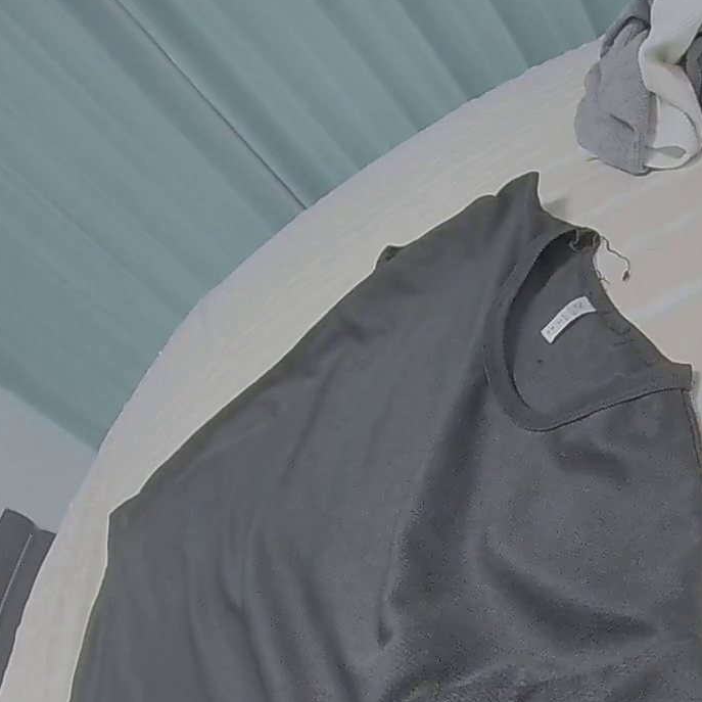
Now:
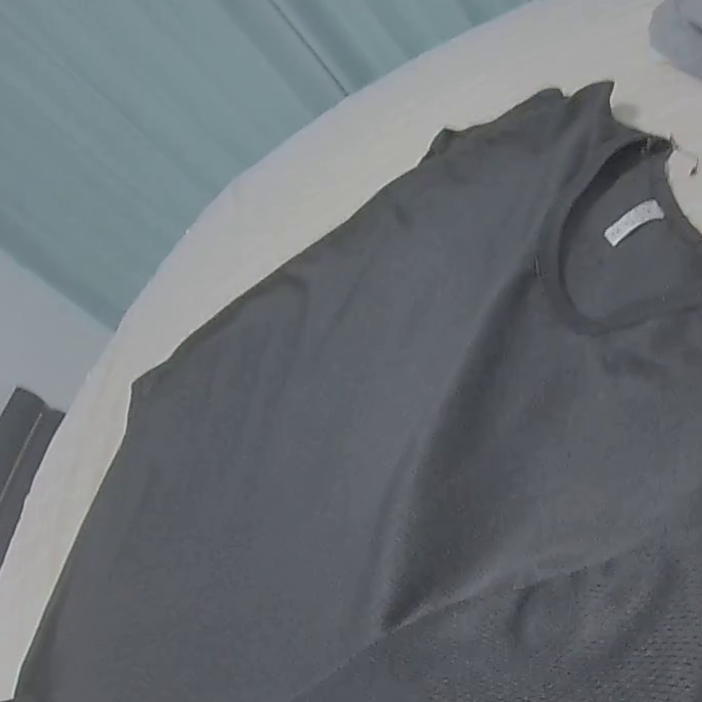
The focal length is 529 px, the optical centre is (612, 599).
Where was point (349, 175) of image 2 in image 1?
[305, 299]
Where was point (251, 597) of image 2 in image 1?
out of view
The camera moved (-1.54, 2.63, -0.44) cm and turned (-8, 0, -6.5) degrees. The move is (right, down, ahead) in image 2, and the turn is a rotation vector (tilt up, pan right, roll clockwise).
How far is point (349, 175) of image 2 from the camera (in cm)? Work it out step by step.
Match in image 1: (305, 299)
Lens distortion: too large to triangulate
Depth by eye ≈ 48.5 cm
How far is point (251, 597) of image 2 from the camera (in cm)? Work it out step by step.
Match in image 1: out of view, so can't triangulate
Depth by eye ≈ 23.1 cm
